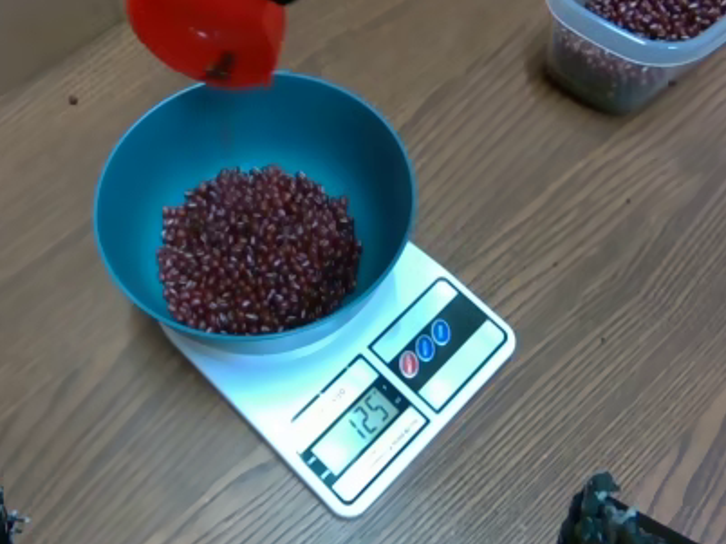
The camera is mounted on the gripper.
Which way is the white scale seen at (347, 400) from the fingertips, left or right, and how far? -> The left/right displacement of the white scale seen at (347, 400) relative to the tool tip is 3.0 centimeters right.
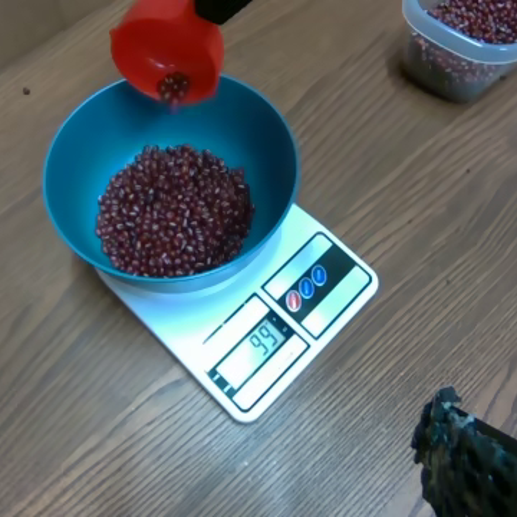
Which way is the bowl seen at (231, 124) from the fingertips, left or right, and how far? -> The left/right displacement of the bowl seen at (231, 124) relative to the tool tip is 2.2 centimeters right.
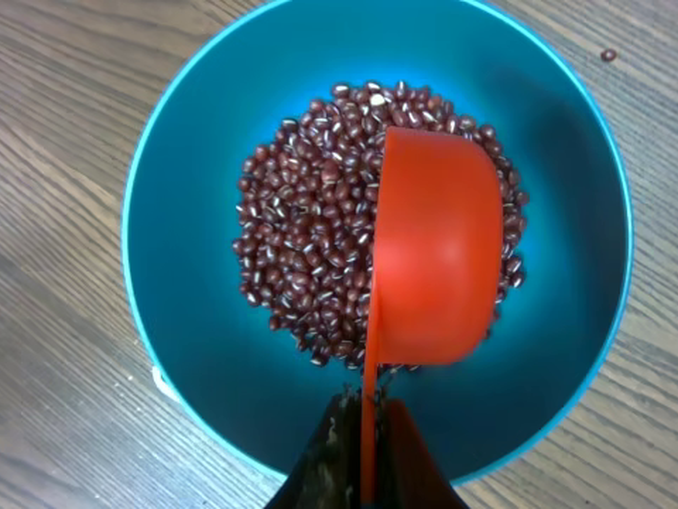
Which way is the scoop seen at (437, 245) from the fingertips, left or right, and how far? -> The left/right displacement of the scoop seen at (437, 245) relative to the tool tip is 1.2 centimeters right.
